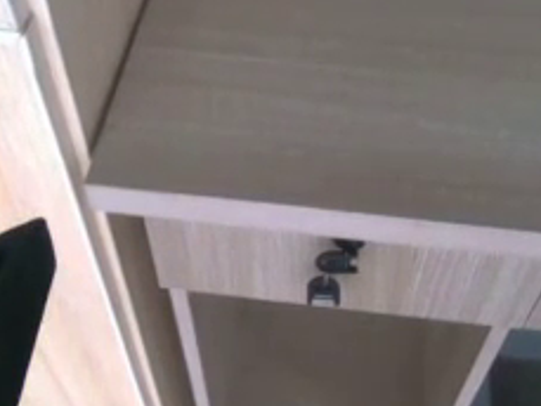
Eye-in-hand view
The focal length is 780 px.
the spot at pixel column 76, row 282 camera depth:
62.3 cm.
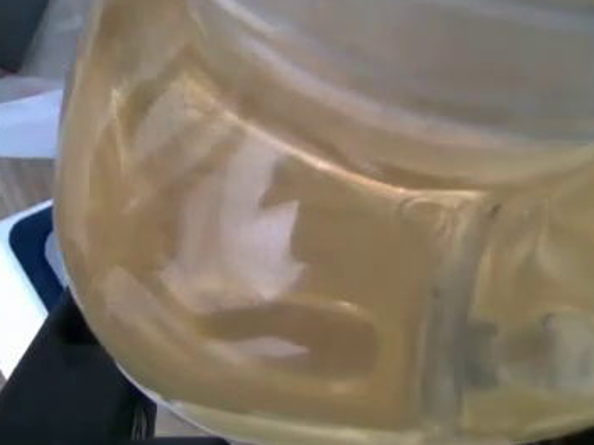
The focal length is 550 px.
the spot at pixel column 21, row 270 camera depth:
22.8 cm.
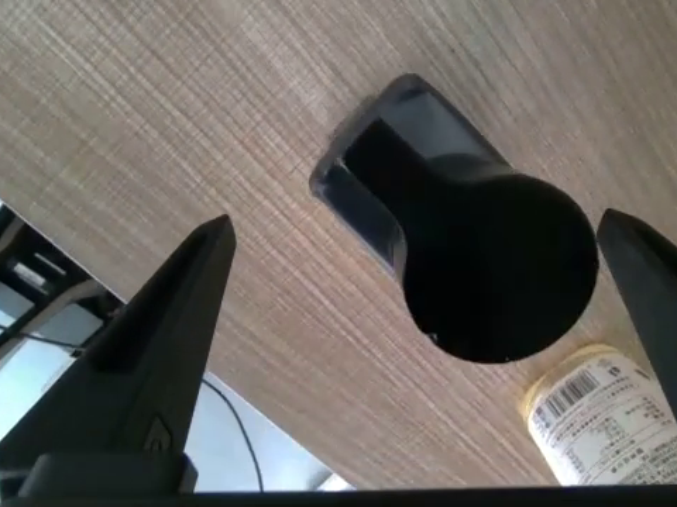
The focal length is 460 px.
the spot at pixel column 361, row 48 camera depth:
17.4 cm.
